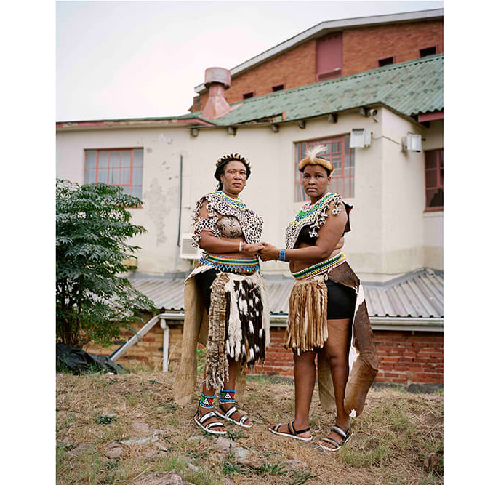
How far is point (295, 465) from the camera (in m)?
2.760
